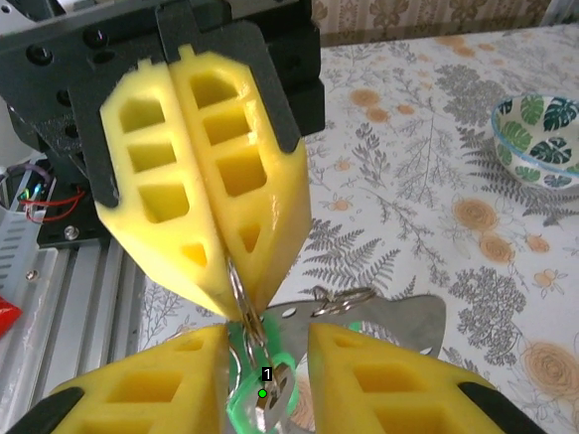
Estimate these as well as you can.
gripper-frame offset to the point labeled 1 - 2 millimeters to the left, then 20 millimeters down, then 2 millimeters forward
